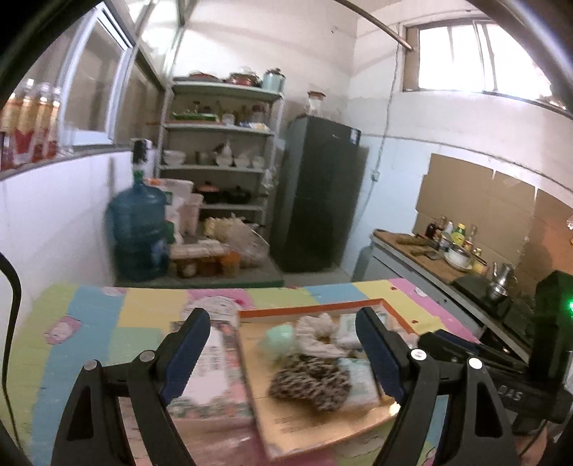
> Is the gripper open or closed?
It is open.
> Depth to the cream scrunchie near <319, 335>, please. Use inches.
12.7 inches
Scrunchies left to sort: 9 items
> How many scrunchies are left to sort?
There are 9 items left to sort.
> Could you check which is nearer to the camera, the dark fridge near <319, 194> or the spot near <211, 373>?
The spot near <211, 373>
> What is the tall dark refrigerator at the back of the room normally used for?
It is normally used for keeping food and drinks cold.
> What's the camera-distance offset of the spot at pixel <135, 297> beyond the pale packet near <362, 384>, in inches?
4.5 inches
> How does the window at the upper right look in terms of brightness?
The window looks very bright and washed out by the daylight.
